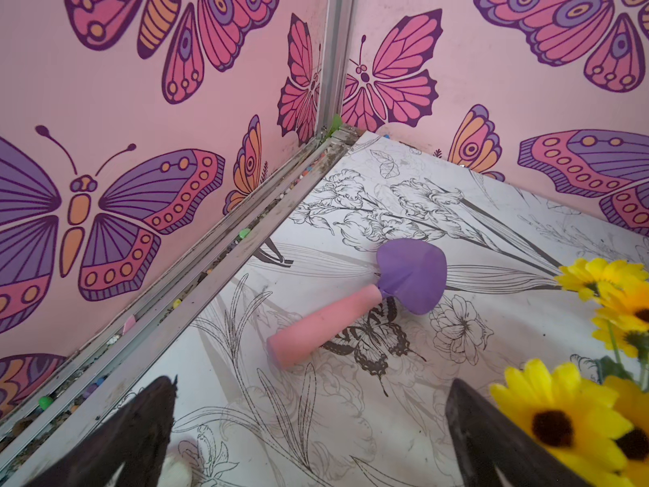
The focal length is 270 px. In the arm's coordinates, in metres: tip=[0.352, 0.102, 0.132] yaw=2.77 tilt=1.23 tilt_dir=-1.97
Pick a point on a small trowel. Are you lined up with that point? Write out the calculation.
Small trowel: at (355, 307)
Going straight down, the gripper lands at: (296, 451)
Error right in the picture ≈ 0.045 m
Error up in the picture ≈ 0.088 m
Picture right, in the arm's axes = (cos(yaw), sin(yaw)) = (cos(2.77), sin(2.77)) = (-0.932, 0.363)
Picture up, in the arm's axes = (-sin(yaw), cos(yaw)) = (-0.363, -0.932)
Move = error right × picture right + error up × picture up = 0.045 × (-0.932, 0.363) + 0.088 × (-0.363, -0.932) = (-0.074, -0.066) m
Target = tip + move = (0.352, 0.102) + (-0.074, -0.066) = (0.278, 0.036) m
Length of the move = √((-0.074)² + (-0.066)²) = 0.099 m
Lined up (within 0.02 m)? 0.099 ≥ 0.02, so no
